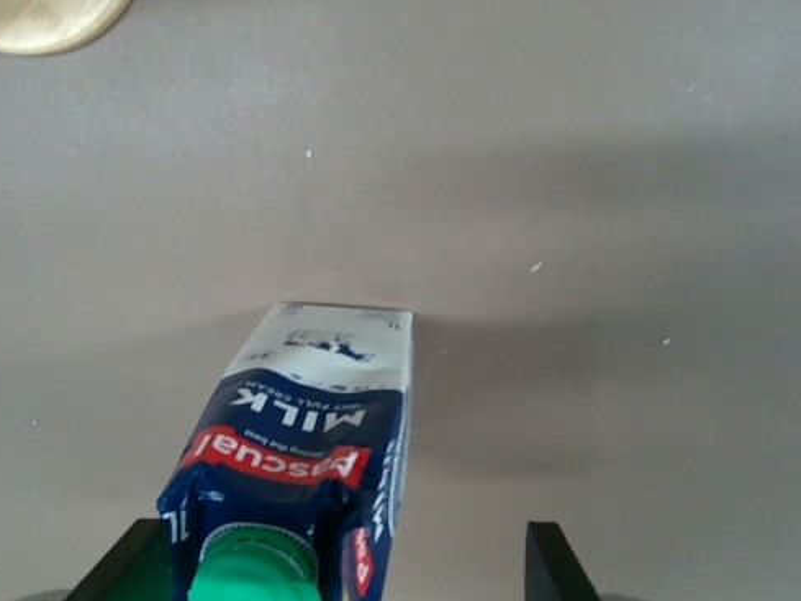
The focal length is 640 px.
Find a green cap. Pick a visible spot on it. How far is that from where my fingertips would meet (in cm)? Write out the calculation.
Where the fingertips would meet: at (347, 561), depth ~ 16.4 cm
Green cap: at (253, 593), depth ~ 15.7 cm
Forward = object depth - fingertip depth = 15.7 - 16.4 = -0.7 cm
Right of the fingertips ~ -2.3 cm
Down from the fingertips ~ 0.6 cm
Straight-line distance = sqrt(forward**2 + right**2 + down**2) = sqrt((-0.7)**2 + (-2.3)**2 + 0.6**2) = 2.5 cm
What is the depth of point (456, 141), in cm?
32.0
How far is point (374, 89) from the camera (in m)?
0.314
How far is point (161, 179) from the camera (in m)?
0.331
